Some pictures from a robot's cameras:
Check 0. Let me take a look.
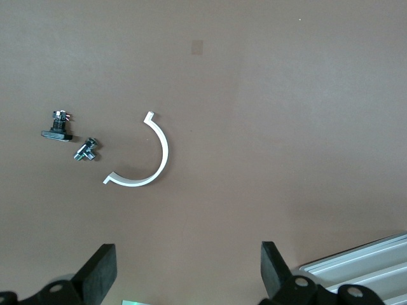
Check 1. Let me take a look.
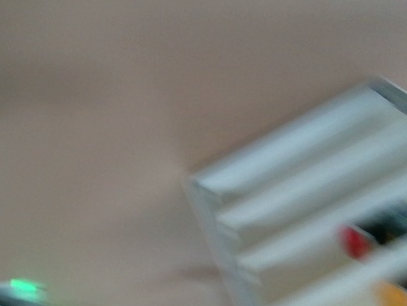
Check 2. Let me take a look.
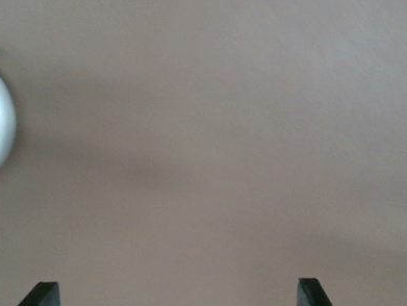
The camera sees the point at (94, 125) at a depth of 42.9 centimeters.
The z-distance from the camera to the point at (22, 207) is 44.9 centimeters.
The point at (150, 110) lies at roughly 42.7 centimeters from the camera.
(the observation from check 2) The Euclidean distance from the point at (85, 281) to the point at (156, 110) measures 21.8 centimeters.
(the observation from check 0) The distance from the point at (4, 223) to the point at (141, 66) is 50.7 centimeters.
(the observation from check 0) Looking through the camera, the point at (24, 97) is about 53.6 centimeters away.
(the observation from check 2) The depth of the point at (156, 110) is 42.8 centimeters.
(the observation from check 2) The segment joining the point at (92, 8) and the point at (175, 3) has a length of 8.4 centimeters.
